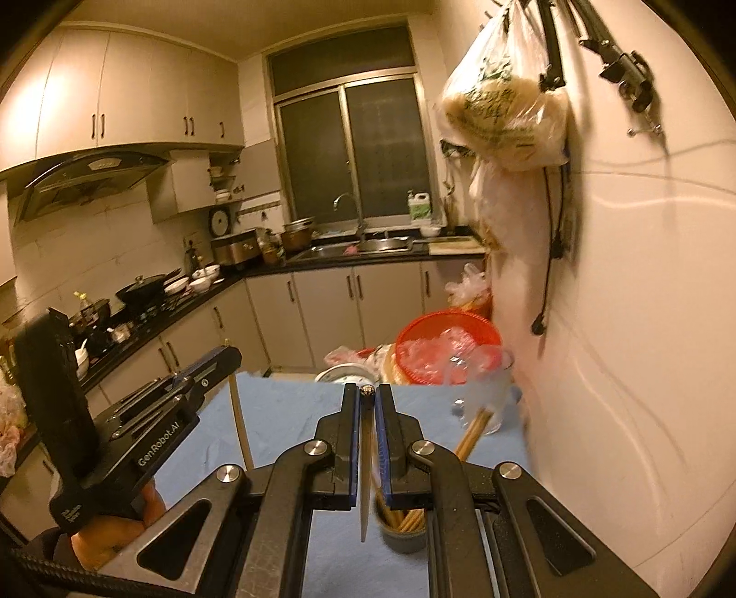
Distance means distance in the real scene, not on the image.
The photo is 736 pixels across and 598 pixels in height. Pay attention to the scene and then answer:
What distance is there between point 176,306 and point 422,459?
149.1 cm

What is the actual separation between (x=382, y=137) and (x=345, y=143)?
27.3 cm

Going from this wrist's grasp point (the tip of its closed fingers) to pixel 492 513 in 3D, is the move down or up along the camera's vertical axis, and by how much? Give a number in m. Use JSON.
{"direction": "down", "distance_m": 0.017}

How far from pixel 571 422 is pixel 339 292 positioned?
4.378ft

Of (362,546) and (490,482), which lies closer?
(490,482)

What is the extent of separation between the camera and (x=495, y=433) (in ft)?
1.460

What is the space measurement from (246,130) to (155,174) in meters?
0.836

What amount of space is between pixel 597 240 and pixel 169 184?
1.924 metres

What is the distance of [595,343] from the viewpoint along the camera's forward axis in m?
0.346

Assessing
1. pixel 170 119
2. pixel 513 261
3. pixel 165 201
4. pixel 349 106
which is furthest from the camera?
pixel 349 106

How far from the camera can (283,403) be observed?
0.606 meters

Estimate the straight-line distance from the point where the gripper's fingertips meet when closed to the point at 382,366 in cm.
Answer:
84.5

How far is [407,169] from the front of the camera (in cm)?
177.3

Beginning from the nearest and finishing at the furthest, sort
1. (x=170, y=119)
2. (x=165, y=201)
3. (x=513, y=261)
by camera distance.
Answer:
(x=513, y=261) → (x=170, y=119) → (x=165, y=201)

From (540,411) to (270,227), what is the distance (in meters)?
2.099

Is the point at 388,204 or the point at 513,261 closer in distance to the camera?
the point at 513,261

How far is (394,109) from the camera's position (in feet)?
5.189

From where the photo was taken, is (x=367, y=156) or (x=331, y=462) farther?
(x=367, y=156)

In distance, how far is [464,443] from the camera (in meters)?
0.254

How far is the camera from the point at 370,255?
1.469m

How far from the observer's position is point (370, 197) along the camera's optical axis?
1.911m

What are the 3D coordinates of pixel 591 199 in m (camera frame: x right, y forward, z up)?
(0.364, 0.308, 0.189)

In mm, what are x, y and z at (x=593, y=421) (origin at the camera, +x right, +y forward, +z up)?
(380, 326, -171)

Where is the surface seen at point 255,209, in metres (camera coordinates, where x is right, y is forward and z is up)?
(-0.846, 2.007, 0.861)

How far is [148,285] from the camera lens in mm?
1129

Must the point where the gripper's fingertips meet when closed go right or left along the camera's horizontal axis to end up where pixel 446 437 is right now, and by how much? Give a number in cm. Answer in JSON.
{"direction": "right", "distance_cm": 15.0}

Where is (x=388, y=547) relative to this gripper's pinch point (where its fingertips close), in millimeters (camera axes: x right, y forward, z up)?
(34, 162, -277)
